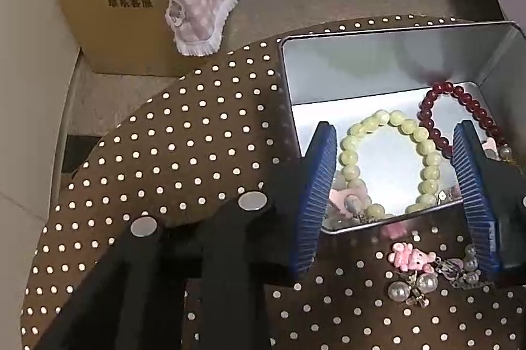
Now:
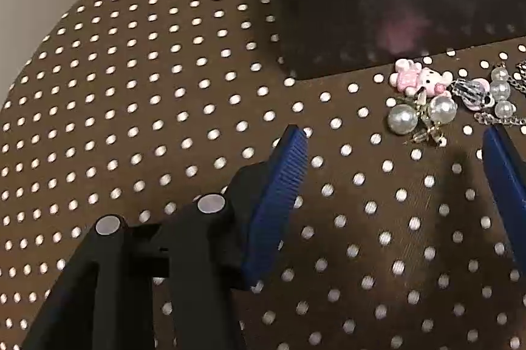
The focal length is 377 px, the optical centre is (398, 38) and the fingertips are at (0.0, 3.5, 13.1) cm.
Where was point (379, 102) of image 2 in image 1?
[380, 275]
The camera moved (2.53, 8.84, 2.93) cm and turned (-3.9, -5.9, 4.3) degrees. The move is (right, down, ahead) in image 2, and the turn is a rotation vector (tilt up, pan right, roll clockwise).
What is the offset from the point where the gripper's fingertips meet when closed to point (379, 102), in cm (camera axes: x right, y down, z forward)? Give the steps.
In image 1: (380, 275)
Lens distortion: too large to triangulate
Depth ~ 15.0 cm
Right of the camera = (x - centre x) * depth / focal length = (379 - 398) * 15.0 / 377 = -0.8 cm
Down from the camera = (y - centre y) * depth / focal length = (102 - 38) * 15.0 / 377 = 2.5 cm
From the fingertips = (right, down, depth) - fingertips = (-0.8, 2.5, 15.0) - (0.0, 3.5, 13.1) = (-0.8, -1.0, 1.9) cm
Is that point where the fingertips would close? no
